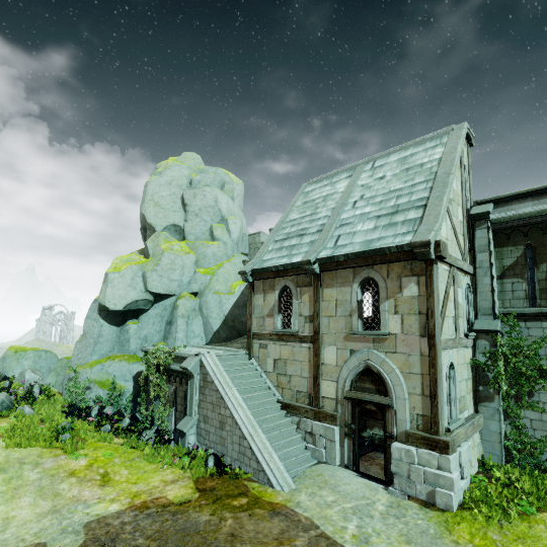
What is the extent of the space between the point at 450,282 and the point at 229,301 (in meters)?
12.7

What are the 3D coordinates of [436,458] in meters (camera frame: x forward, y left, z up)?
(8.79, -4.54, -5.17)

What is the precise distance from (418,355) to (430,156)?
27.5 feet

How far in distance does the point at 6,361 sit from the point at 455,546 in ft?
81.0

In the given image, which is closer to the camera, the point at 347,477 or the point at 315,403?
the point at 347,477

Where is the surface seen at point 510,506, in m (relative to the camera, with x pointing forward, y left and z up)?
(8.28, -6.27, -6.19)

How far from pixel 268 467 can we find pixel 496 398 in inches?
333

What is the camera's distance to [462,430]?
9824 millimetres

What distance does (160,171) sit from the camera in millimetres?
27026

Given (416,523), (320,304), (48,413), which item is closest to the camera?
(416,523)

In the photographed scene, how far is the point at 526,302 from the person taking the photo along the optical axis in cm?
1194

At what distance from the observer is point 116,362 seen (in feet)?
62.3

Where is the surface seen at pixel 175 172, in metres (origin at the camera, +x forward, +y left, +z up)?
(25.99, 7.70, 7.90)

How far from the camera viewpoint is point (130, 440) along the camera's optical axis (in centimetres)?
1314

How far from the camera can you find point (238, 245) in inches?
952

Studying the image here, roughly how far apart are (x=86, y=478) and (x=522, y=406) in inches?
584

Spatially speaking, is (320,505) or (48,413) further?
(48,413)

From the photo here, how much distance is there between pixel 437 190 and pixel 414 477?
9170 mm

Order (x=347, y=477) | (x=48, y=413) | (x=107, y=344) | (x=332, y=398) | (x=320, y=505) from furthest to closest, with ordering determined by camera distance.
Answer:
(x=107, y=344), (x=48, y=413), (x=332, y=398), (x=347, y=477), (x=320, y=505)

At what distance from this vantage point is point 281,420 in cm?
1231

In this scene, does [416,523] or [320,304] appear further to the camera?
[320,304]

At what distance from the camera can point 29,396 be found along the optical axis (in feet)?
50.5

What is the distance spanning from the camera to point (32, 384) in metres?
17.3
